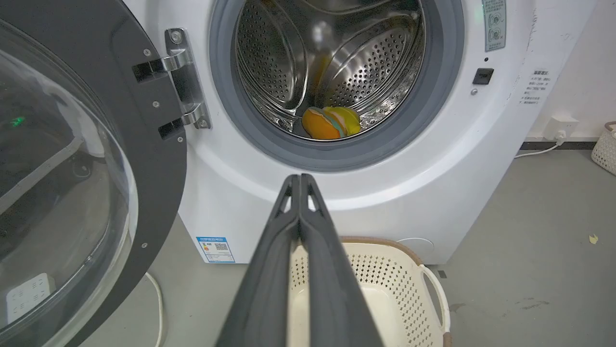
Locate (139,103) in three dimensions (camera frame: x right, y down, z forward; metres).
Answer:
(-0.187, -0.072, 0.264)

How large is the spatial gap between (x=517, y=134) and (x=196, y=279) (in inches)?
28.83

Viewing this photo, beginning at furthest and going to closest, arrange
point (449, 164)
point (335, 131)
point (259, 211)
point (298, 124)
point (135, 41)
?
1. point (298, 124)
2. point (335, 131)
3. point (259, 211)
4. point (449, 164)
5. point (135, 41)

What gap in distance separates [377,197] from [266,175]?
213 millimetres

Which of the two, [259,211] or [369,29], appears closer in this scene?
[259,211]

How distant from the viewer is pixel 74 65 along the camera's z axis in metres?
0.206

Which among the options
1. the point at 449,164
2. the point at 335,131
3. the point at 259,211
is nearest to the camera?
the point at 449,164

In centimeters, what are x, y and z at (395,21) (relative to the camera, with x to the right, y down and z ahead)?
(24.0, -38.1, 60.6)

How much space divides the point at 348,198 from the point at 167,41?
0.379 m

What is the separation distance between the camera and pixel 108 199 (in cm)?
26.8

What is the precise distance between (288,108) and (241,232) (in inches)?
16.42

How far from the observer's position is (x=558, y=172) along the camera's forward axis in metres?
0.859

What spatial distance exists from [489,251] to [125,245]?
809 millimetres

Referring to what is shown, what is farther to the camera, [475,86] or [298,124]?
[298,124]

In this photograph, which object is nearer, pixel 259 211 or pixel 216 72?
pixel 216 72

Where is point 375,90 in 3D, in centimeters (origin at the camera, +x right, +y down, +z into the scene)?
(21.6, -23.3, 71.2)

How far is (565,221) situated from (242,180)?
3.212 feet

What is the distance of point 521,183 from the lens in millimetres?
825

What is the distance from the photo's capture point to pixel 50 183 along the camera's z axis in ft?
0.771

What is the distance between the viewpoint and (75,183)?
24.8 cm

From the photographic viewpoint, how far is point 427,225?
1.564 feet

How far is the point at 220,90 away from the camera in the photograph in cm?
34.1

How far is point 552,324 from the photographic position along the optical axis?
47.8 cm
